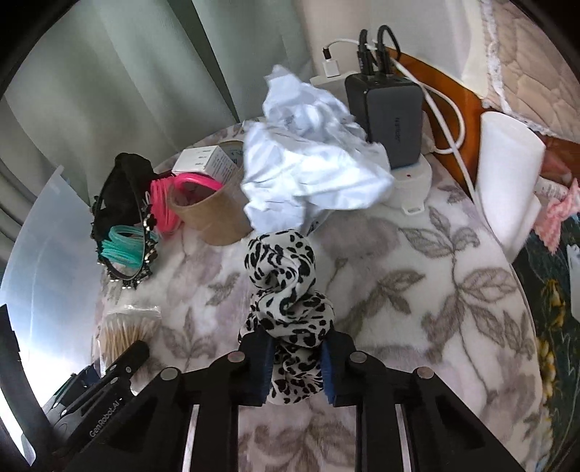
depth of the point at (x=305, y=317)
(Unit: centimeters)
9.5 cm
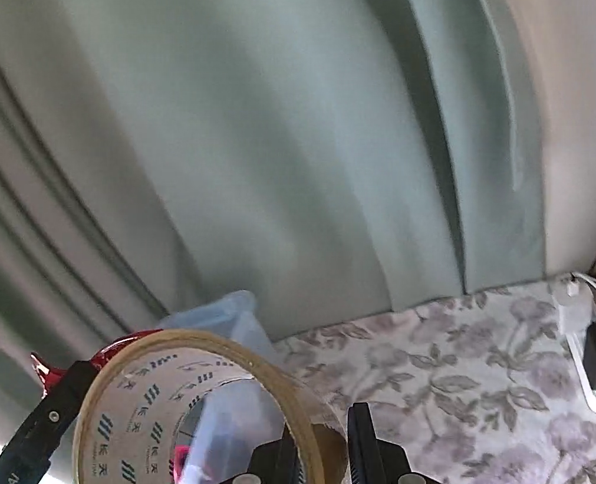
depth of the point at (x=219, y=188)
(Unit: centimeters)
44.6 cm
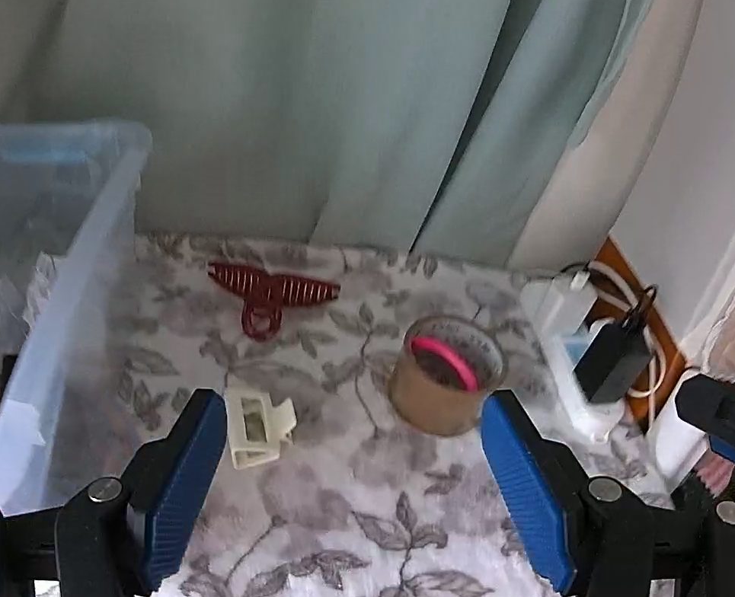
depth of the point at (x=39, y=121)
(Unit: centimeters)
30.5 cm
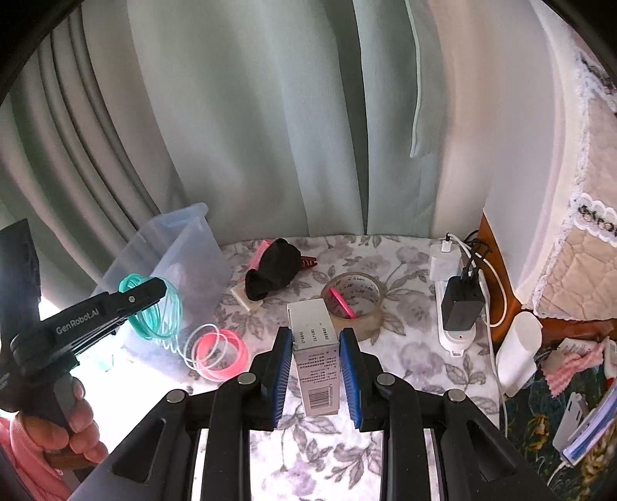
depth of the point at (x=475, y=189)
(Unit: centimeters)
32.4 cm
